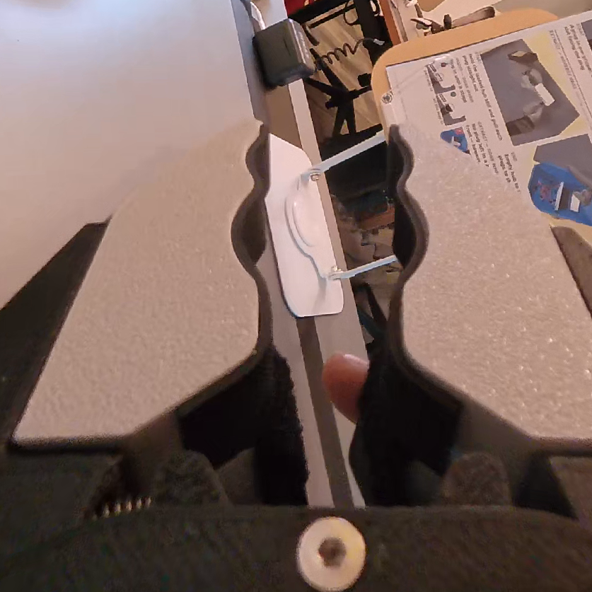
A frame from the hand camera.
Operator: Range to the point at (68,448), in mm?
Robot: 70 mm.
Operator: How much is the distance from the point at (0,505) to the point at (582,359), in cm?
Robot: 6.7 cm.
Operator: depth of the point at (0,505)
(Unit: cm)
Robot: 6.5 cm.
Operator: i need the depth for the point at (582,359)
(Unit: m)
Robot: 0.074 m.
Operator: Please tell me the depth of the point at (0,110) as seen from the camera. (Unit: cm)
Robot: 34.7 cm.
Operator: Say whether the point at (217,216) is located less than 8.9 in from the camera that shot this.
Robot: Yes.
